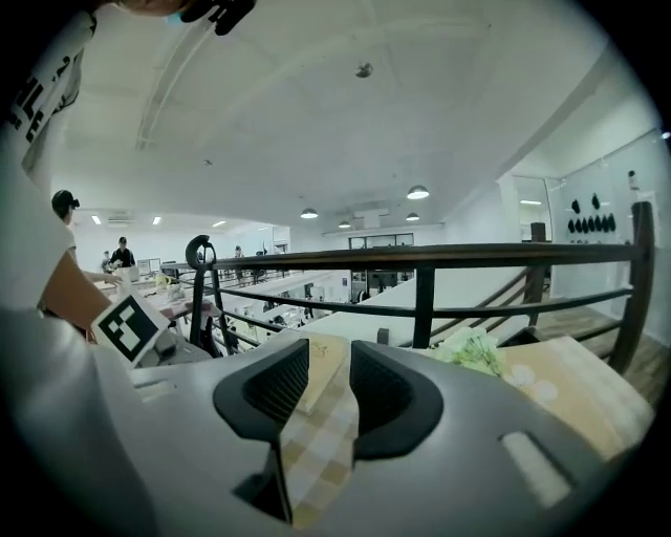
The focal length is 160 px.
I'd like the distance from the camera to the spot at x=414, y=173. Give it in cm. Round it. Spell it out.
Answer: Three hundred sixty-two centimetres.
Looking at this photo, would you say the spot at x=362, y=259 is nearer to the camera than the spot at x=211, y=147? Return a boolean.
Answer: True
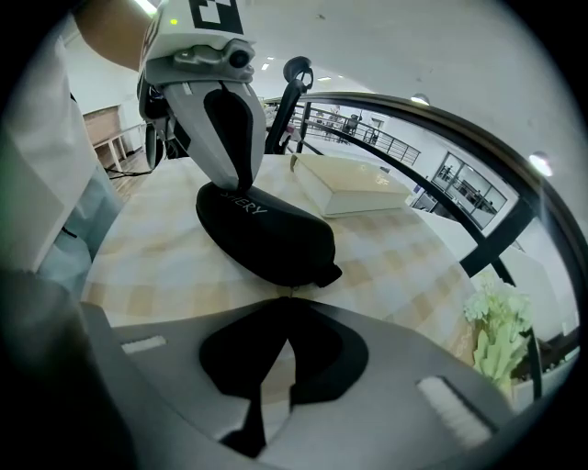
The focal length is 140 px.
I'd like the distance from the camera to the spot at x=199, y=157. Give it in cm. Round it. Spell it out.
Answer: Nine centimetres.
Looking at this photo, would you say the spot at x=252, y=282 is nearer to the camera than the spot at x=345, y=123? Return a boolean.
Answer: True
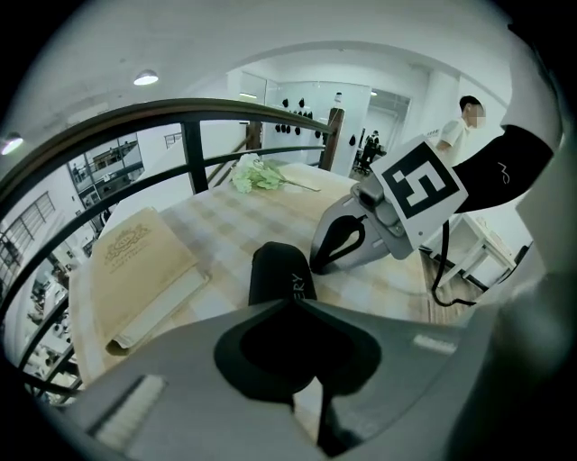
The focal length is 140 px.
I'd like the distance from the camera to the spot at x=183, y=131. Give it in cm. Round it. Spell it out.
Answer: Thirty-two centimetres.
Looking at this photo, would you say the spot at x=257, y=233 is nearer to the camera than the spot at x=302, y=302? Return a boolean.
Answer: False
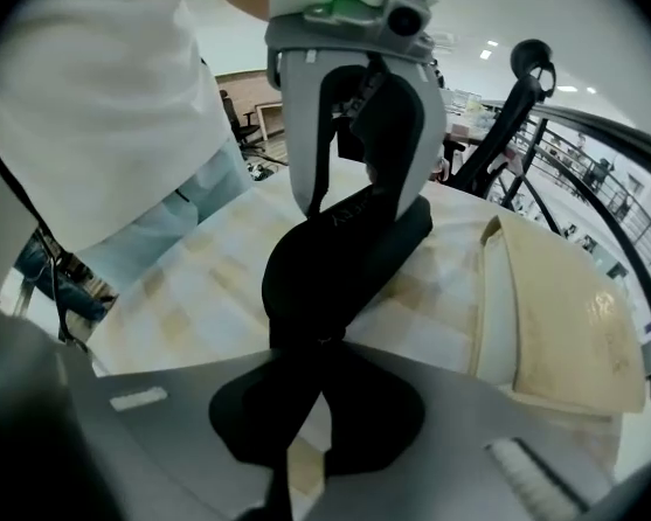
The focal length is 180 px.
I'd like the distance from the camera to the spot at x=220, y=193. Give it in cm. Round it. Spell it out.
Answer: Twenty-eight centimetres.
Looking at this photo, would you say the spot at x=448, y=311 is nearer to the camera than the spot at x=248, y=266? Return a boolean.
Answer: True
